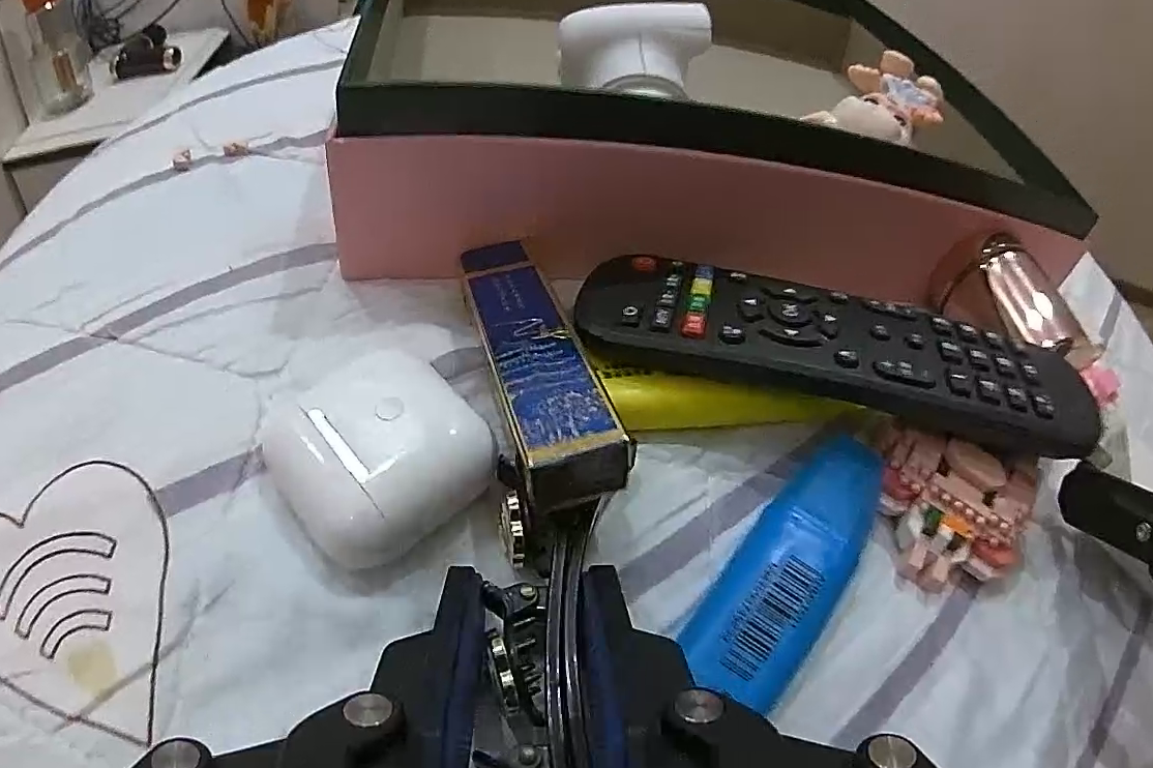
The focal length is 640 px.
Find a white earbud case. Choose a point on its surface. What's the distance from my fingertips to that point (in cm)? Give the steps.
Where the fingertips would meet: pixel (523, 588), depth ≈ 13.1 cm
White earbud case: pixel (379, 466), depth ≈ 12.0 cm
Ahead = object depth − fingertip depth = 12.0 − 13.1 = -1.1 cm
Right of the fingertips ≈ -2.8 cm
Down from the fingertips ≈ -2.6 cm
Distance = √(ahead² + right² + down²) = √((-1.1)² + (-2.8)² + (-2.6)²) = 4.0 cm
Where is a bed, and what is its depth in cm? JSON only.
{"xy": [146, 320], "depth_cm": 15.3}
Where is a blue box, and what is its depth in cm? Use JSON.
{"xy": [544, 373], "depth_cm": 12.9}
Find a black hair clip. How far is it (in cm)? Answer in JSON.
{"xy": [539, 735], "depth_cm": 10.3}
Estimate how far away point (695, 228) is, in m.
0.169
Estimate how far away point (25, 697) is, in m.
0.093
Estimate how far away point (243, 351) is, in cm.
15.1
